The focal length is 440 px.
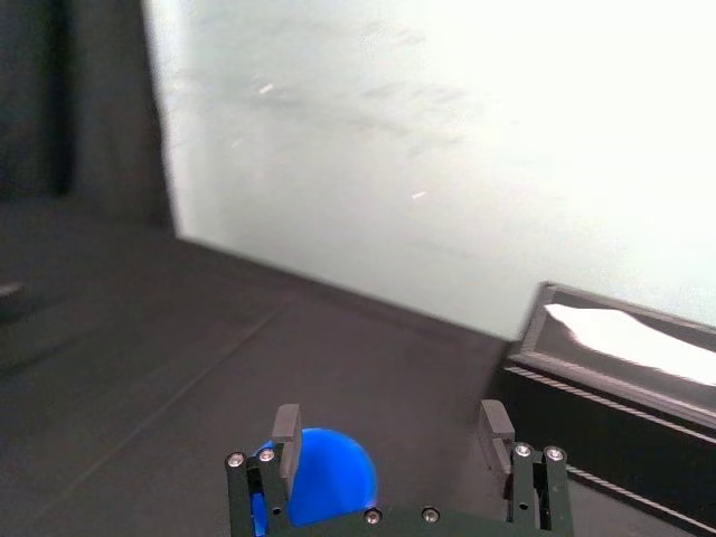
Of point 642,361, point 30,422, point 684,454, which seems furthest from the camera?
point 30,422

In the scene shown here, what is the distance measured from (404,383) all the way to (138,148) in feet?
2.367

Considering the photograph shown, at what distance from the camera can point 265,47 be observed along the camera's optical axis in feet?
2.525

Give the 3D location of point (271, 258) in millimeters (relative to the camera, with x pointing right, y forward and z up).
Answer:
(-204, 990, 37)

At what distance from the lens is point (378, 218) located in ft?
2.648

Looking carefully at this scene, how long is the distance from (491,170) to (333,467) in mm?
550

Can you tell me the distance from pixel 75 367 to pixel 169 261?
0.702 feet

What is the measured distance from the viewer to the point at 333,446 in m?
0.237

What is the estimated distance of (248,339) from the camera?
46.9cm

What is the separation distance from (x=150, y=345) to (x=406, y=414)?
27.2cm

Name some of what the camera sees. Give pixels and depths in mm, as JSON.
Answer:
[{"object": "blue cup", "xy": [326, 483], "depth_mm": 236}]

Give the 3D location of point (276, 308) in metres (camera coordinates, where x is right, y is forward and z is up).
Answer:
(-0.101, 0.520, -0.039)

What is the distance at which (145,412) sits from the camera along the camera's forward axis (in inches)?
14.94

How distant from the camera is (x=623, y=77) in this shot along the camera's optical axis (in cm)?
54.0

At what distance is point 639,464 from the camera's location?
301 mm

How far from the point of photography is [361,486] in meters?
0.221

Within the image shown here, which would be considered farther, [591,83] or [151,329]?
[591,83]

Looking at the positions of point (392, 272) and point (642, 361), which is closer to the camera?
point (642, 361)
